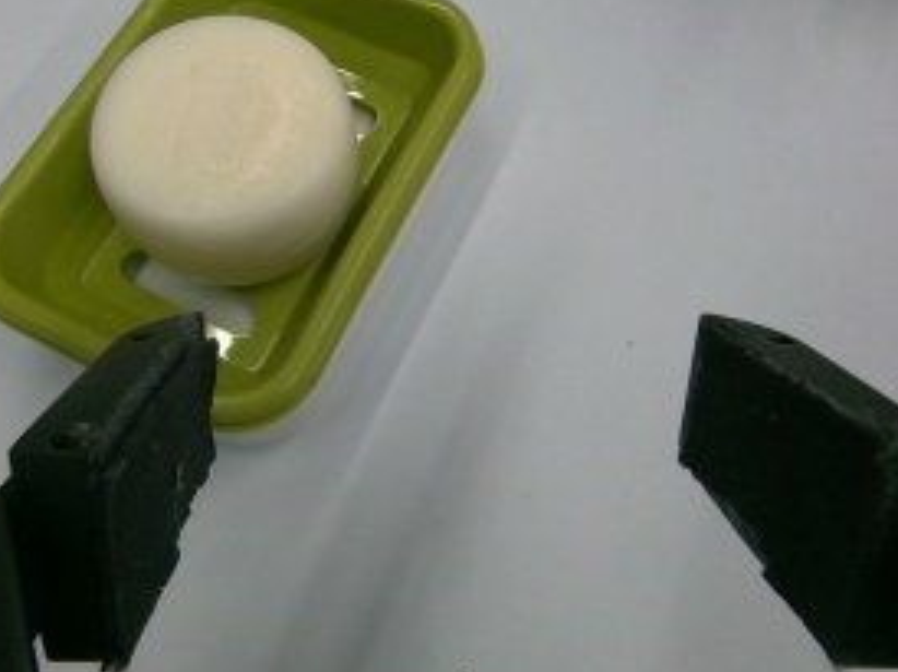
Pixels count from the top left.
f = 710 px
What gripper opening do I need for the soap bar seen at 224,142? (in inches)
About 2.6 in.

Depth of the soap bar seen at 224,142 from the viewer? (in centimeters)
About 16.4 cm.

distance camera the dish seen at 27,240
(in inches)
About 7.0 in.

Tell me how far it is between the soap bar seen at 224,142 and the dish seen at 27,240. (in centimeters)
About 5.8 cm.

